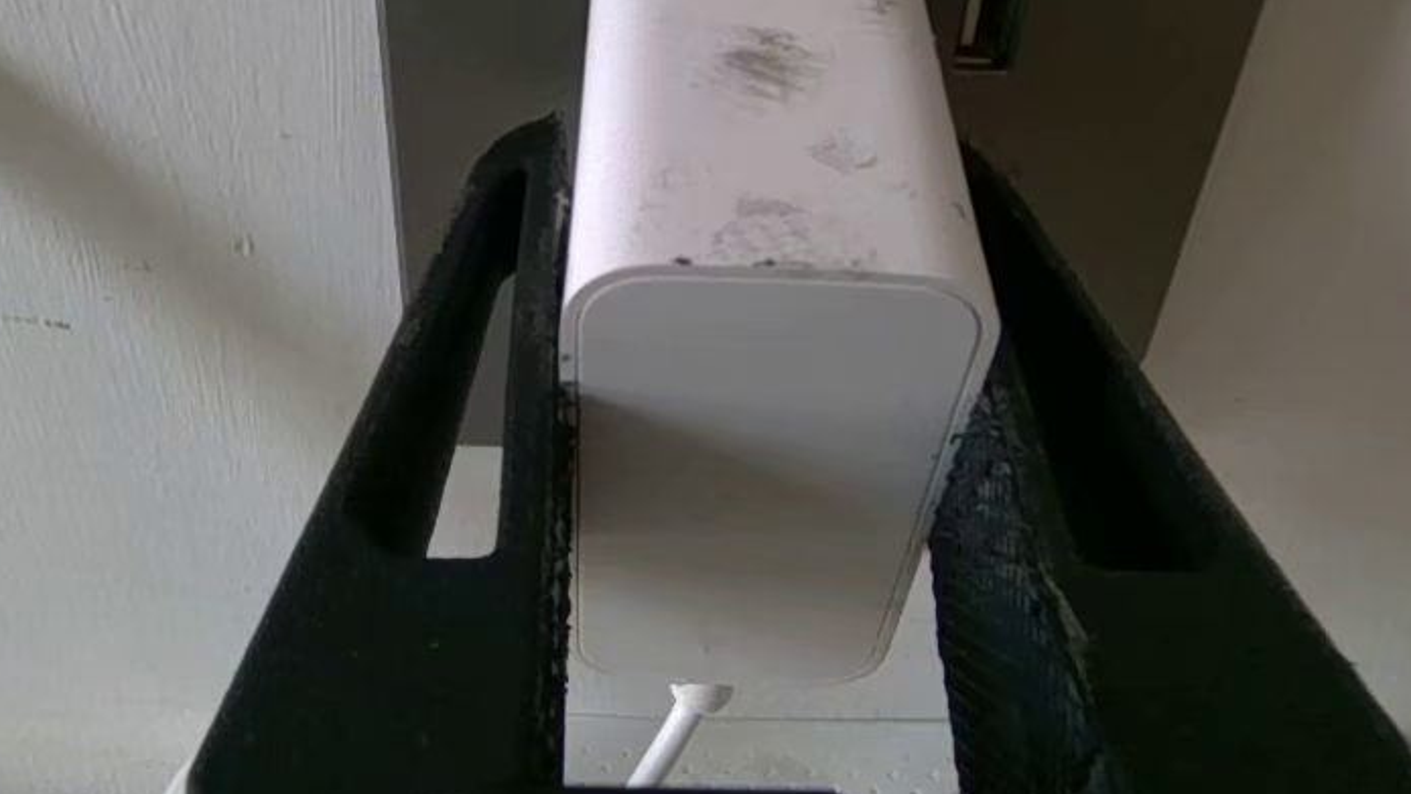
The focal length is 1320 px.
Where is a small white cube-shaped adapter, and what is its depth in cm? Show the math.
Location: (766, 287)
Opposite edges: (565, 305), (995, 305)
Apparent size = 995 - 565 = 430 px
Physical size ≈ 3.0 cm
Distance = focal length * physical size / apparent size = 1320 * 3.0 / 430 = 9.2 cm
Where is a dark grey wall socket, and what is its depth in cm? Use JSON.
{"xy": [1146, 1], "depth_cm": 12.9}
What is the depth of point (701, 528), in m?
0.11
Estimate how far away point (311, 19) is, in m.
0.14
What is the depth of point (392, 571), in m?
0.08
